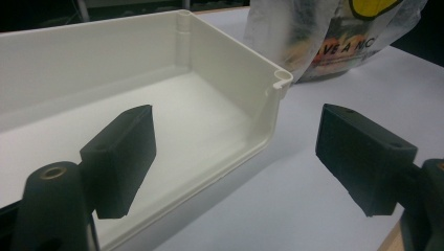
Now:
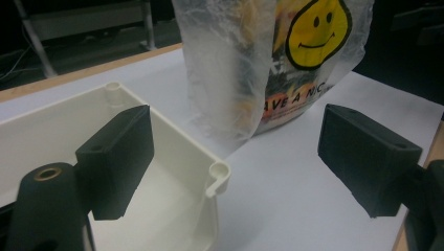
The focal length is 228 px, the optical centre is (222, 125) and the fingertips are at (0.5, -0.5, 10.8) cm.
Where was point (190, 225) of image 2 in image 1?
[242, 133]
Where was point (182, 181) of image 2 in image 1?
[236, 101]
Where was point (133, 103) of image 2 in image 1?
[200, 31]
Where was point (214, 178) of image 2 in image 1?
[279, 78]
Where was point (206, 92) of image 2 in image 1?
[267, 27]
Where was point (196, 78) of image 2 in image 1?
[259, 15]
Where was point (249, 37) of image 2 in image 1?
out of view
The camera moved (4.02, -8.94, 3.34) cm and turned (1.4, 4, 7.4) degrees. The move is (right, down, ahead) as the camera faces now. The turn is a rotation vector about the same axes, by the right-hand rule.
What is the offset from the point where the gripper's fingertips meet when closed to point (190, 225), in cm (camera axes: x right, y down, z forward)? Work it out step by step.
Same point in image 1: (242, 133)
Lens distortion: small
Without the rotation = (242, 133) rotated by (-1.4, -4, -7.4) degrees = (227, 137)
Parallax in y = 137 - 225 = -88 px
Pixels from centre = 137 - 125 = 12 px
Depth = (focal length × move down - pixels from centre × move ahead) / parallax = (228 × (-8.94) - 12 × 3.34) / (-88) = (-2038.32 - 40.08) / (-88) = -2078.4 / (-88) = 23.6 cm
Right of the camera = (x - centre x) × depth / focal length = (190 - 222) × 23.6 / 228 = -3.3 cm
Down from the camera = (y - centre y) × depth / focal length = (225 - 125) × 23.6 / 228 = 10.4 cm
From the fingertips = (right, down, depth) - fingertips = (-3.3, 10.4, 23.6) - (0.5, -0.5, 10.8) = (-3.8, 10.9, 12.8) cm
Between the fingers? no
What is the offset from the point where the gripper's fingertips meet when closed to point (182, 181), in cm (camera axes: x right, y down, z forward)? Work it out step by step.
Same point in image 1: (236, 101)
Lens distortion: small
Without the rotation = (236, 101) rotated by (-1.4, -4, -7.4) degrees = (217, 106)
Parallax in y = 106 - 181 = -75 px
Pixels from centre = 106 - 125 = -19 px
Depth = (focal length × move down - pixels from centre × move ahead) / parallax = (228 × (-8.94) - (-19) × 3.34) / (-75) = (-2038.32 - (-63.46)) / (-75) = -1974.86 / (-75) = 26.3 cm
Right of the camera = (x - centre x) × depth / focal length = (182 - 222) × 26.3 / 228 = -4.6 cm
Down from the camera = (y - centre y) × depth / focal length = (181 - 125) × 26.3 / 228 = 6.5 cm
From the fingertips = (right, down, depth) - fingertips = (-4.6, 6.5, 26.3) - (0.5, -0.5, 10.8) = (-5.1, 7.0, 15.5) cm
Between the fingers? no
